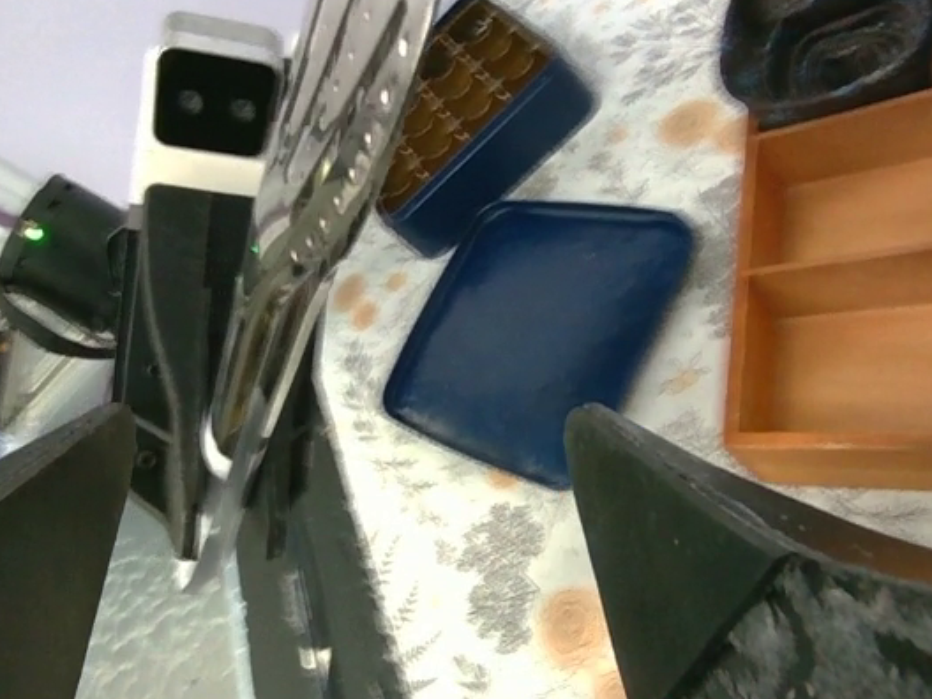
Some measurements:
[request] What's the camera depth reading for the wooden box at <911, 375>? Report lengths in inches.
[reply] 13.2 inches.
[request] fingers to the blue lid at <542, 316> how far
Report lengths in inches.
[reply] 14.8 inches.
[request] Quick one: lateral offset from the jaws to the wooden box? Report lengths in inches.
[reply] 9.8 inches to the right.
